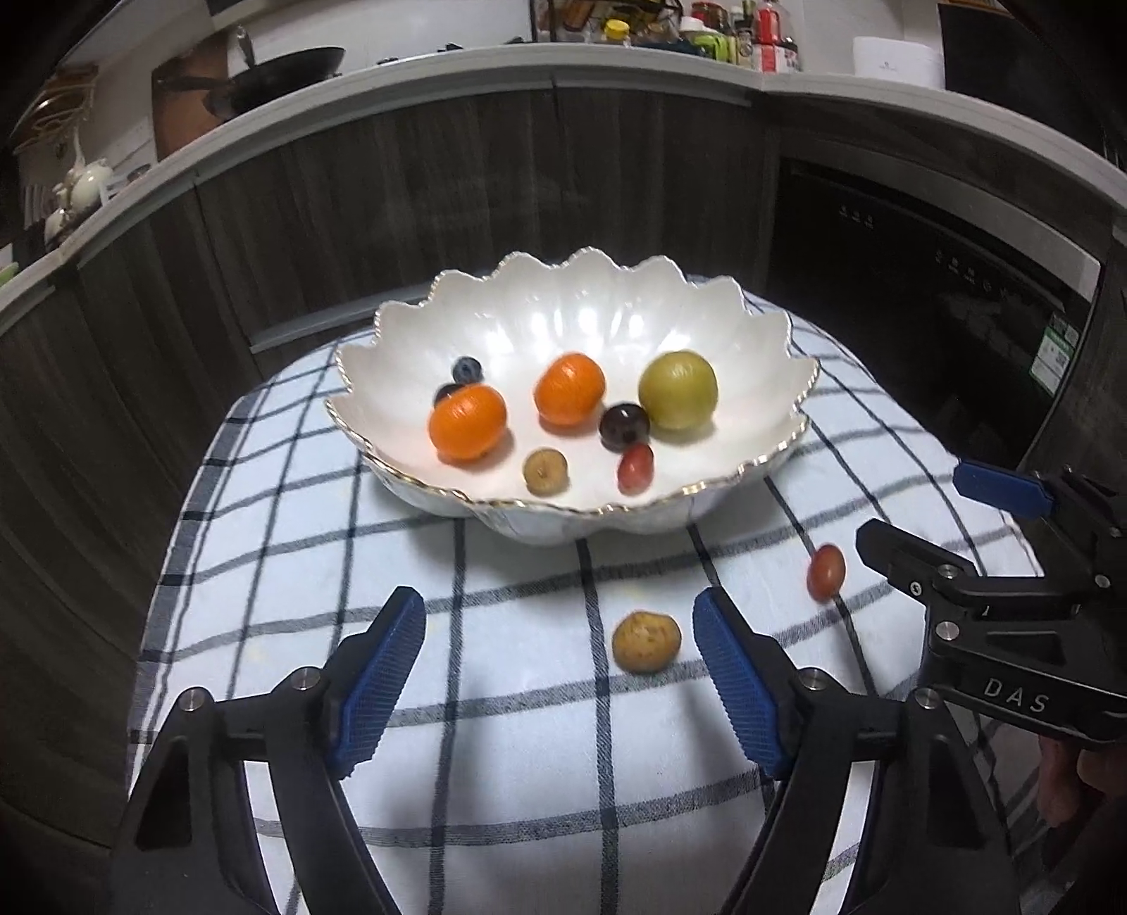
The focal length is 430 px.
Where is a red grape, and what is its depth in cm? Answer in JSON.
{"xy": [826, 571], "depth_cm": 17.2}
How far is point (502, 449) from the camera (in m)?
0.26
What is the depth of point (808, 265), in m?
0.60
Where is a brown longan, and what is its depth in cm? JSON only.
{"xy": [646, 640], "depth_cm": 15.2}
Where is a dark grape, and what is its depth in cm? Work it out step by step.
Position in the image: (623, 426)
Edge pixels: (600, 437), (648, 415)
Size in the image = √((648 - 600)² + (437 - 415)²) = 53 px
Actual size ≈ 3.0 cm
Depth = focal length × actual size / size in the image = 430 × 3.0 / 53 = 24.3 cm
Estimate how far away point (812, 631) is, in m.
0.16
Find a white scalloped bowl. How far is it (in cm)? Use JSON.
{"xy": [732, 337], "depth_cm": 28.0}
